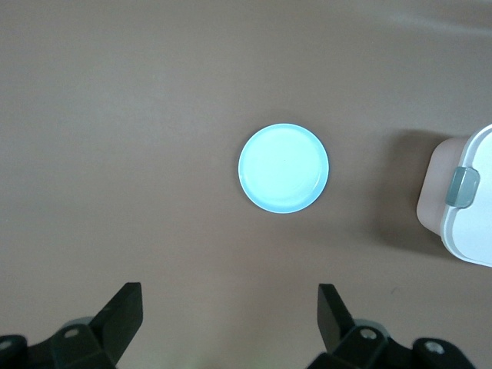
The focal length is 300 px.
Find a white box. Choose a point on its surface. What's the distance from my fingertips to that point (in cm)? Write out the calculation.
Where the fingertips would meet: pixel (229, 300), depth: about 16.4 cm
White box: pixel (464, 207), depth: about 47.8 cm
Forward = object depth - fingertip depth = 47.8 - 16.4 = 31.4 cm
Right of the fingertips: about 36.0 cm
Down from the fingertips: about -3.1 cm
Distance = sqrt(forward^2 + right^2 + down^2) = sqrt(31.4^2 + 36.0^2 + (-3.1)^2) = 47.9 cm
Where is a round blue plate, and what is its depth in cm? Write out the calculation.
Pixel: (284, 169)
Edge pixels: (237, 168), (329, 168)
Span in pixels = 329 - 237 = 92 px
True span: about 18.9 cm
Distance from the camera = focal length * true span / span in pixels = 300 * 18.9 / 92 = 61.6 cm
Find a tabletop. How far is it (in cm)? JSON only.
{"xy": [115, 115], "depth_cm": 62.4}
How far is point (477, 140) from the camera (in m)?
0.469
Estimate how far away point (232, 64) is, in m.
0.606
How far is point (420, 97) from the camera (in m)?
0.606
